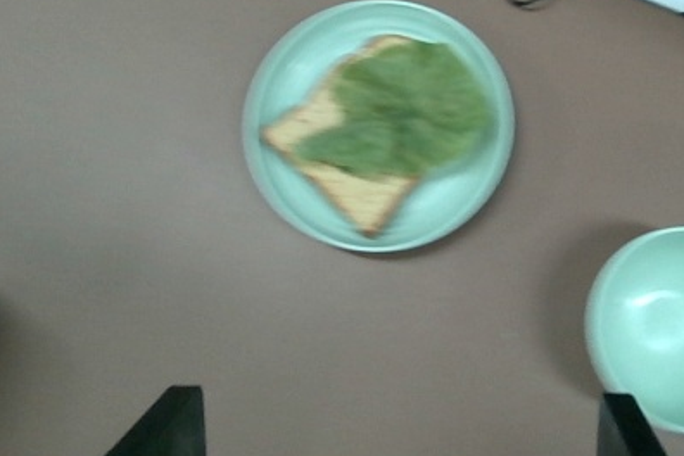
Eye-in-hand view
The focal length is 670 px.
In the gripper's own frame, what is the left/right and up/down move toward the blue plate at (451, 194)? 0.6 in right and 0.7 in up.
Please estimate how far the blue plate at (451, 194) lies ahead of the gripper tips along its pointing axis. 13.8 in.
